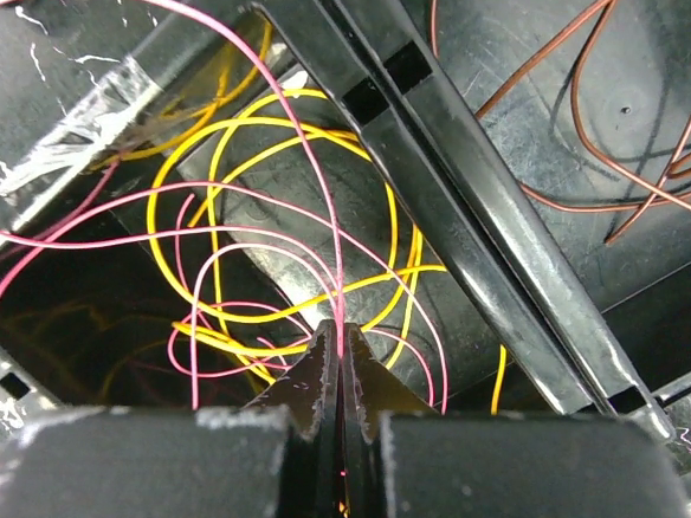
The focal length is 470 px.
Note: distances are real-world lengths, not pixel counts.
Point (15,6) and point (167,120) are 0.102 metres apart.
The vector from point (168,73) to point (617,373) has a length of 0.113 metres.
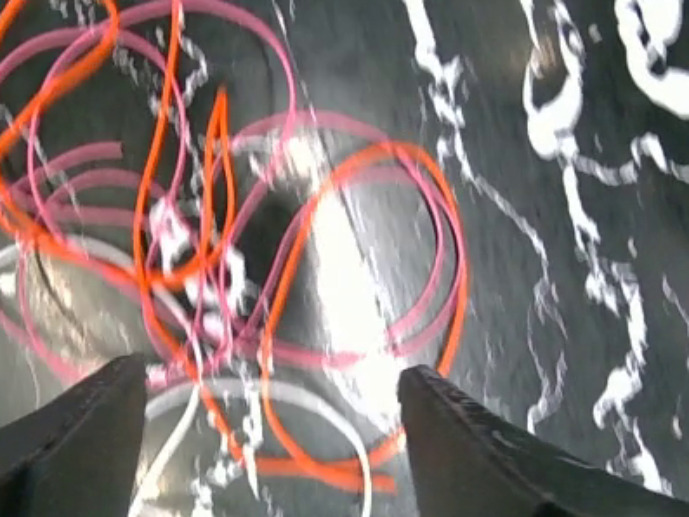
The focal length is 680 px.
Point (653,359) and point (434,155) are 0.114 metres apart.
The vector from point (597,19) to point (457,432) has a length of 0.177 metres.
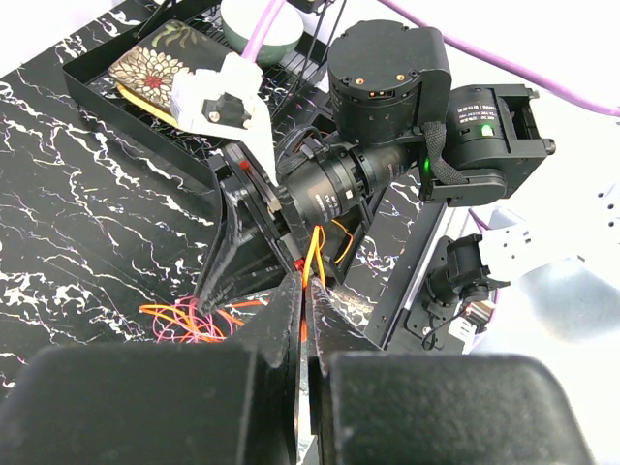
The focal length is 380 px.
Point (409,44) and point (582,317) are 0.727 metres apart.
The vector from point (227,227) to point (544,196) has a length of 0.729 metres.
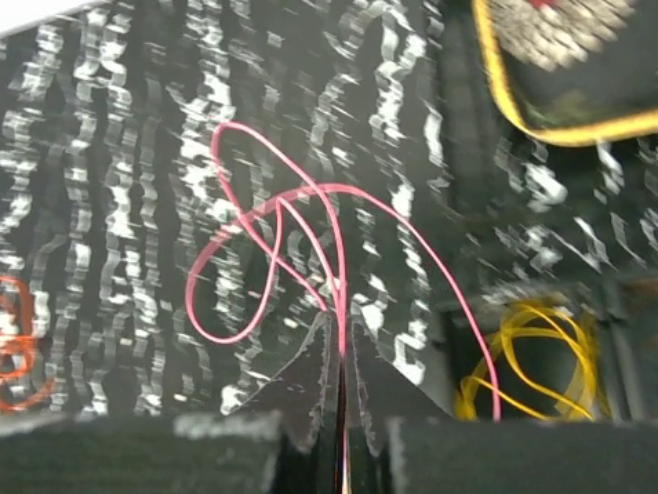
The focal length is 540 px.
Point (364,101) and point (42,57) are 0.461 metres apart.
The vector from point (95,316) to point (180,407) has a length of 0.147 metres.
